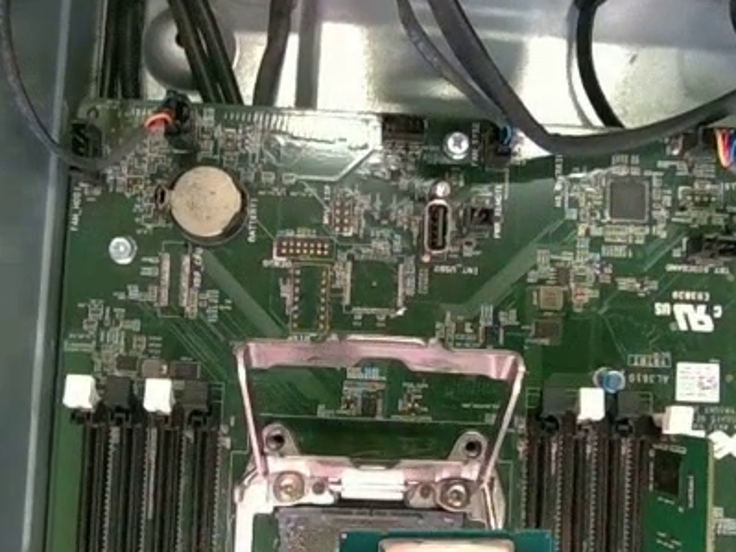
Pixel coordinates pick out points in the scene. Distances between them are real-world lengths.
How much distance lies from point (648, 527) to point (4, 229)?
186 millimetres

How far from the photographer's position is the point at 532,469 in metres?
0.202

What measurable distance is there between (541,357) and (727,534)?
0.075m

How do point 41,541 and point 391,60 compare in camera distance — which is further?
point 391,60

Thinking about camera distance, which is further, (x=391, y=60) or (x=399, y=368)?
(x=391, y=60)

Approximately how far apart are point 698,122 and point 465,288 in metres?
0.083

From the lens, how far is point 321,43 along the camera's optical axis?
0.774 ft

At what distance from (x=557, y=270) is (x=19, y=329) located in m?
0.148

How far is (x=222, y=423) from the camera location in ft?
0.678

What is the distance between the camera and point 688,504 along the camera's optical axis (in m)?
0.180

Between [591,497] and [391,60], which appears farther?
[391,60]

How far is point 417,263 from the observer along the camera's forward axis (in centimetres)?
21.3

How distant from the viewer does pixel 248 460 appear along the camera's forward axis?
20.4 centimetres

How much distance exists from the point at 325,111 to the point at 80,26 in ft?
0.249

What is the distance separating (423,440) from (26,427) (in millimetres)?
108

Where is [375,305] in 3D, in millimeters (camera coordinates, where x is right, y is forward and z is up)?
(2, 211, -9)

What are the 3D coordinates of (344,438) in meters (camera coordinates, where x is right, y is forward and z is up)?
(-0.007, 0.206, -0.046)

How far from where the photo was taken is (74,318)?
8.28 inches

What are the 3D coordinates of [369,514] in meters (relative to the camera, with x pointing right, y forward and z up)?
(0.001, 0.199, -0.066)

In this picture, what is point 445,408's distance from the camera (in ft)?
0.682

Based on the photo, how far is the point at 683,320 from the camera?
212 millimetres
